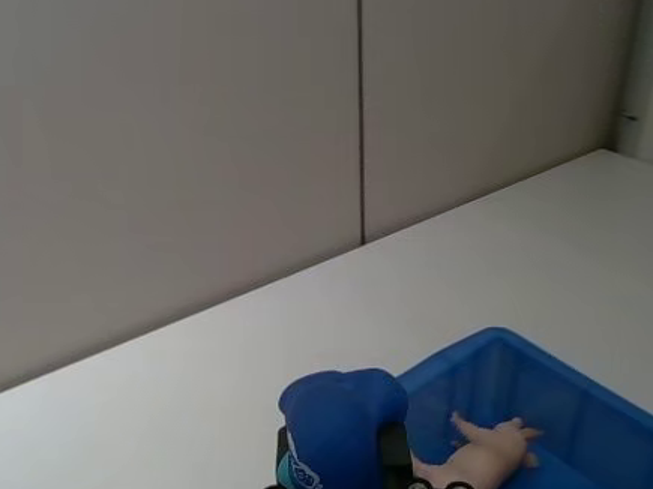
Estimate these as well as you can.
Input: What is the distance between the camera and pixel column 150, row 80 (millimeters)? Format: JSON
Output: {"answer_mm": 435}
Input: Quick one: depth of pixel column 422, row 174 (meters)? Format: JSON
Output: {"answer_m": 0.651}
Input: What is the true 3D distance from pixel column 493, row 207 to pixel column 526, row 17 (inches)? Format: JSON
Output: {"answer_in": 8.4}
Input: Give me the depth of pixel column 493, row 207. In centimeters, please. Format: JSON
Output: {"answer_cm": 69.8}
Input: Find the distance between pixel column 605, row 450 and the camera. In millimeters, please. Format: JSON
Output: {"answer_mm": 344}
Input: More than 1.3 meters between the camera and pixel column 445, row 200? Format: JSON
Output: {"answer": false}
